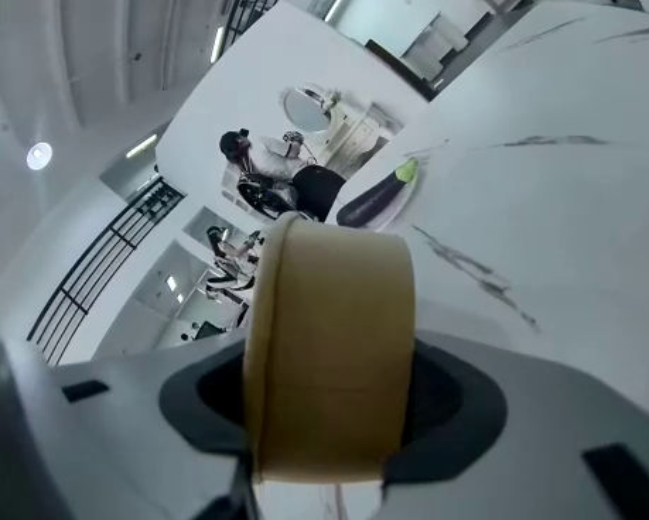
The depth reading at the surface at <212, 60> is 4.39m.
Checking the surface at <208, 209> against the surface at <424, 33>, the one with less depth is the surface at <424, 33>.
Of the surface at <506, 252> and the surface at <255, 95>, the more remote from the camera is the surface at <255, 95>.
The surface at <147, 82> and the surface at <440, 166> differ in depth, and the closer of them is the surface at <440, 166>.
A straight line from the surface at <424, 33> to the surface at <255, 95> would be 3.07m long.
